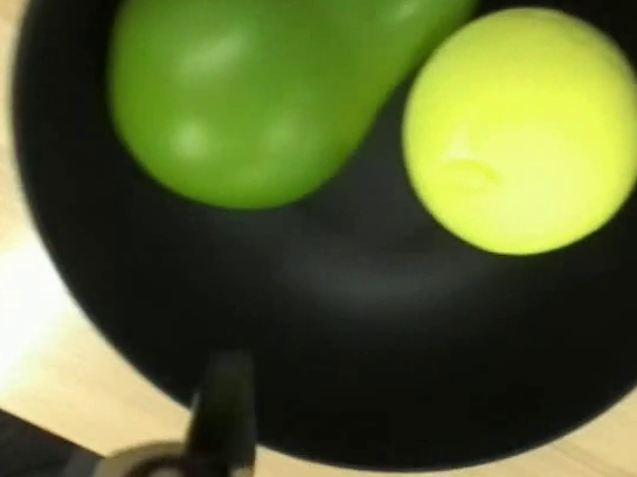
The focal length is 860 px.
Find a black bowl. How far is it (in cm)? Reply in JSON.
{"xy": [443, 351], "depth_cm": 27.8}
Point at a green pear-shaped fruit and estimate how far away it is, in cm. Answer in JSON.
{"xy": [277, 29], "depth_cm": 18.2}
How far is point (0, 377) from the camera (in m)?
0.349
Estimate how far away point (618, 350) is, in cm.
22.8
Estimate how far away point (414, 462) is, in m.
0.247
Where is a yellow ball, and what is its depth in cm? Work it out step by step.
Location: (526, 111)
Endpoints: (486, 15), (563, 246)
Span in pixels = √((563 − 486)² + (246 − 15)²) = 243 px
True span ≈ 5.7 cm
Depth = focal length × true span / span in pixels = 860 × 5.7 / 243 = 20.2 cm
